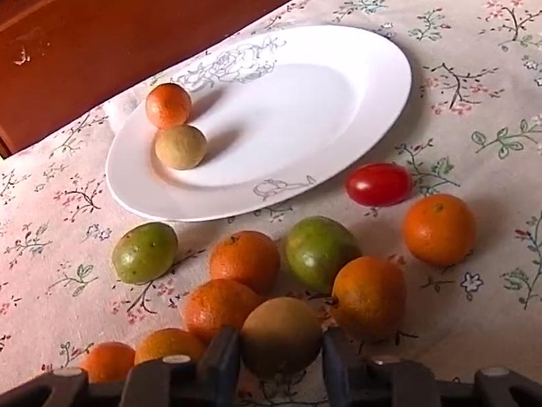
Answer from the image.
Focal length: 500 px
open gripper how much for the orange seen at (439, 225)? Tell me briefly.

The orange seen at (439, 225) is approximately 30 millimeters in width.

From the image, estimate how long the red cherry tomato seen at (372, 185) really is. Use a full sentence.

Judging from the image, the red cherry tomato seen at (372, 185) is about 31 millimeters long.

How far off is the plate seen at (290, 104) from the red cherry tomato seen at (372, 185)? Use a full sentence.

From the red cherry tomato seen at (372, 185) to the plate seen at (290, 104) it is 112 millimeters.

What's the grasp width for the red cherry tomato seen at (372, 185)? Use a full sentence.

The red cherry tomato seen at (372, 185) is approximately 20 millimeters in width.

